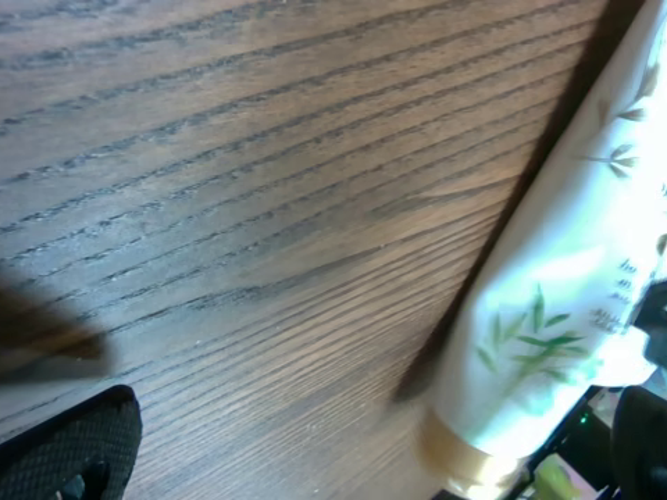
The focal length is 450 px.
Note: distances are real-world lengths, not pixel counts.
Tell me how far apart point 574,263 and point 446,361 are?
0.223 ft

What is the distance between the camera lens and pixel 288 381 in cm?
14.9

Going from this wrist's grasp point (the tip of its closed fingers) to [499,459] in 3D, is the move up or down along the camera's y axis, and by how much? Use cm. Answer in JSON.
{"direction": "down", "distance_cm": 5.5}

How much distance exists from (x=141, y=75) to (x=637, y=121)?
0.492ft

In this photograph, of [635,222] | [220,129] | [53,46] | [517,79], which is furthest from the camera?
[635,222]

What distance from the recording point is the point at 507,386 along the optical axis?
0.18 metres

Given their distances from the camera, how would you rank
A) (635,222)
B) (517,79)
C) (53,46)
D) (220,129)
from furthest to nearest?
(635,222) → (517,79) → (220,129) → (53,46)

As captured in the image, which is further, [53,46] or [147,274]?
[147,274]

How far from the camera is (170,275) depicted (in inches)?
3.91

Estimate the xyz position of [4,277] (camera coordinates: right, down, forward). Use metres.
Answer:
(-0.055, 0.005, 0.080)

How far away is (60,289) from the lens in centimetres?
8.7

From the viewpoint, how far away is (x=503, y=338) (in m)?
0.17

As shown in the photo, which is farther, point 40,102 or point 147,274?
point 147,274

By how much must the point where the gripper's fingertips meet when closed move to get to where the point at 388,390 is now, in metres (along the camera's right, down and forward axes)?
(0.018, 0.030, 0.107)

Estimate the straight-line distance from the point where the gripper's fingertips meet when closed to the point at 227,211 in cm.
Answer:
5.1

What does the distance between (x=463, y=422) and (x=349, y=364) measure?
0.06 metres

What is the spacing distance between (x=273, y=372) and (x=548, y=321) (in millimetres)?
104

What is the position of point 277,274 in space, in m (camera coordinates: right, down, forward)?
(-0.014, 0.006, 0.118)

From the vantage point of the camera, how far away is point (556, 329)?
0.17 metres

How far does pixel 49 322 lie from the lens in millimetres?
90

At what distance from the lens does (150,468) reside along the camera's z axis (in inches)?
5.26

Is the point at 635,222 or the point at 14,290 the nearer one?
the point at 14,290

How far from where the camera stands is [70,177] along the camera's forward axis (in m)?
0.08

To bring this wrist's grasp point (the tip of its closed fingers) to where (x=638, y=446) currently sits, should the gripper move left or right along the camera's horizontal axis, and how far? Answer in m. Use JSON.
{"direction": "right", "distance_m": 0.050}

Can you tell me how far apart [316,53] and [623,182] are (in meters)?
0.12

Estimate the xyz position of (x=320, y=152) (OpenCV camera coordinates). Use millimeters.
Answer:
(-3, -22, 103)

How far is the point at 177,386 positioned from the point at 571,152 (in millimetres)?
148
